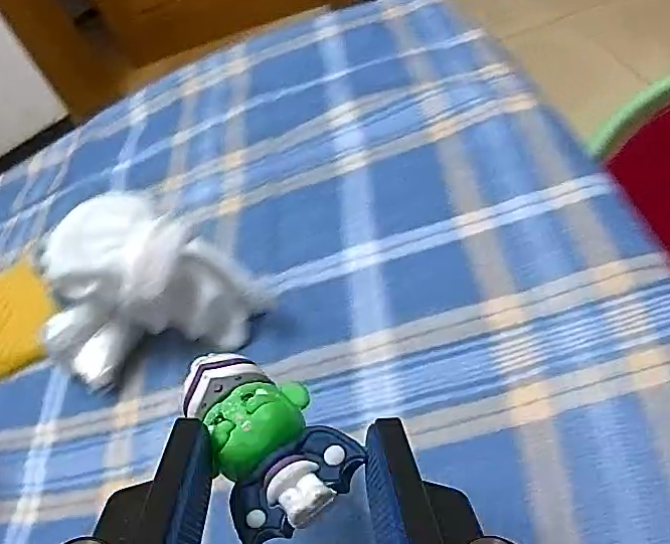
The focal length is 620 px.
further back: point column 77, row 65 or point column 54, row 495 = point column 77, row 65
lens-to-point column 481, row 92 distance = 294 mm
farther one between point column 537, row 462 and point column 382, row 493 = point column 537, row 462
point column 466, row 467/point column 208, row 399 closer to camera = point column 208, row 399
